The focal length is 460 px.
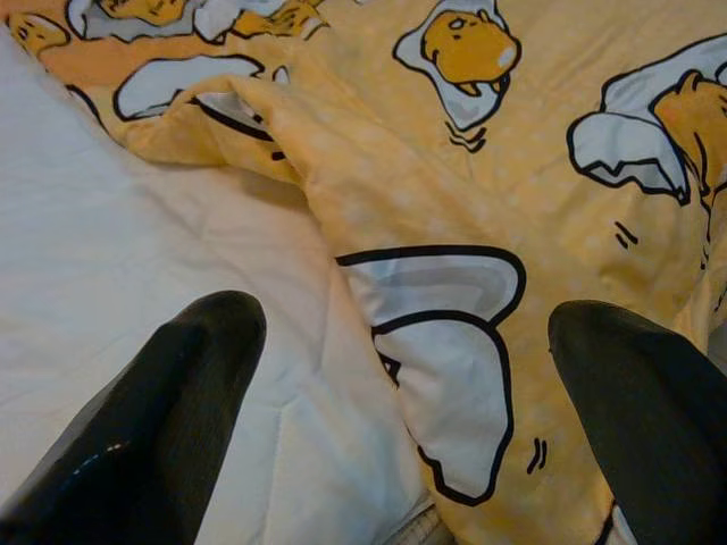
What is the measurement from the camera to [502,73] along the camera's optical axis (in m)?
0.456

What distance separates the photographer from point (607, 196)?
369mm

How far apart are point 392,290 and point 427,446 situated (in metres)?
0.098

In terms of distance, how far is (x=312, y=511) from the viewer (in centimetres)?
24.9

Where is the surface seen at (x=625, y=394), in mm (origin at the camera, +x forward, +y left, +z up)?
(76, -42, -20)

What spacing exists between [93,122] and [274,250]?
0.787 feet

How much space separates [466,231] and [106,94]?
37.2cm

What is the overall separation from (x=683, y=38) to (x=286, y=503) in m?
0.626

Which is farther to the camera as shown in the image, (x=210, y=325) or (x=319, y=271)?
(x=319, y=271)

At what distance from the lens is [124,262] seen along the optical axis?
12.42 inches

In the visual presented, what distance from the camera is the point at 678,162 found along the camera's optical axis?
16.04 inches

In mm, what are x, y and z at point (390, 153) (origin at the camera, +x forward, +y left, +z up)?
(281, -13, 73)

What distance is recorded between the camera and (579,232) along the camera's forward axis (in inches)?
13.73

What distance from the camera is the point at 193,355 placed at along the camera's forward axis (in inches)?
2.78

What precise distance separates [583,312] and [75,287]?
313 millimetres

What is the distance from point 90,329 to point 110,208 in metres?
0.111

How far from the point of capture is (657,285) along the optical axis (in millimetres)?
387

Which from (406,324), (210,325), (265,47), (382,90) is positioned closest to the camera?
(210,325)

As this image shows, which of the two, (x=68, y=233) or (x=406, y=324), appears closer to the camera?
(x=406, y=324)

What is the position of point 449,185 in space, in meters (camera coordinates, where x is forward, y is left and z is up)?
(0.278, -0.048, 0.053)

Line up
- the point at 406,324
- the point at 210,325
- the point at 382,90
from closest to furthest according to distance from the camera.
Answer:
the point at 210,325 < the point at 406,324 < the point at 382,90

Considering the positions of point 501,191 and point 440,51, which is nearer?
point 501,191

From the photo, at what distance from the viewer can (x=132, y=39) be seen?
1.657 feet
